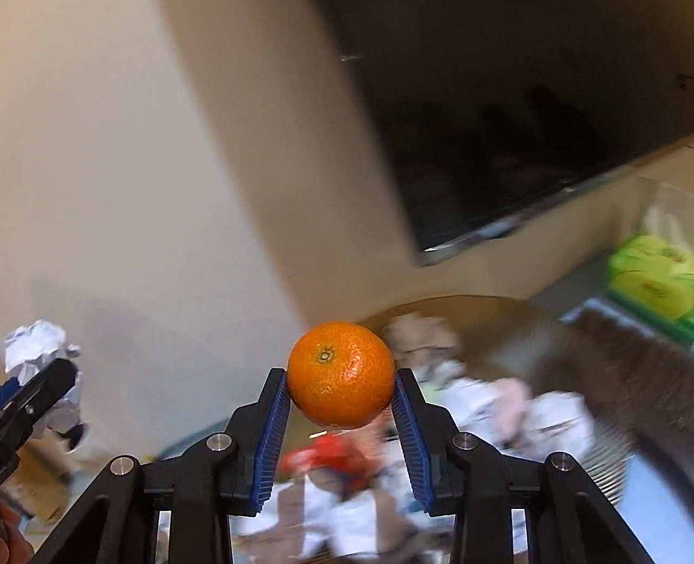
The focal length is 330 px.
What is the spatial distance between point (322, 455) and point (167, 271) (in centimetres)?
19.7

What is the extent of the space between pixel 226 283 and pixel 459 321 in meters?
0.203

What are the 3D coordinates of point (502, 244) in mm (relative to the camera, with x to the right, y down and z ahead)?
(161, -39, 318)

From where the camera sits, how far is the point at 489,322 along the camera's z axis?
26.2 cm

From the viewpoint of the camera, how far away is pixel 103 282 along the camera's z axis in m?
0.247

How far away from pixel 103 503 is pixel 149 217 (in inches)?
9.58

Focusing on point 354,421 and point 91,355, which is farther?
point 91,355

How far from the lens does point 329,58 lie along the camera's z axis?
0.219 m

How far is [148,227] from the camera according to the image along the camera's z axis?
0.789 feet

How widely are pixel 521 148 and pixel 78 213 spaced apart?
347 mm

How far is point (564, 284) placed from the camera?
0.337 metres

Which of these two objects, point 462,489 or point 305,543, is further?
point 305,543

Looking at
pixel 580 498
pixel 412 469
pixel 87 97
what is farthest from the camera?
pixel 87 97

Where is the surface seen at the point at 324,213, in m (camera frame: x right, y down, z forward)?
(-0.018, -0.056, 0.272)

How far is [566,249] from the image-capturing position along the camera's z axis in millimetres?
340

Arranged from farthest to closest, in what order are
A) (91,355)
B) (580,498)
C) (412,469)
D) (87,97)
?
(91,355)
(87,97)
(412,469)
(580,498)

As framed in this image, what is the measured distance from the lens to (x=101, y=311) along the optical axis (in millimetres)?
256

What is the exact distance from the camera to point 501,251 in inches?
12.67

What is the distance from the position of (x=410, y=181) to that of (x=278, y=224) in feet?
0.431

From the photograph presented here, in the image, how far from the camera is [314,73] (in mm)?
222

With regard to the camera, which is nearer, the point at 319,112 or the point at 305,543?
the point at 305,543

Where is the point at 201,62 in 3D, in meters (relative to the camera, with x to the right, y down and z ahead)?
(-0.110, -0.169, 0.198)

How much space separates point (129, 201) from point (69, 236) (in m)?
0.074
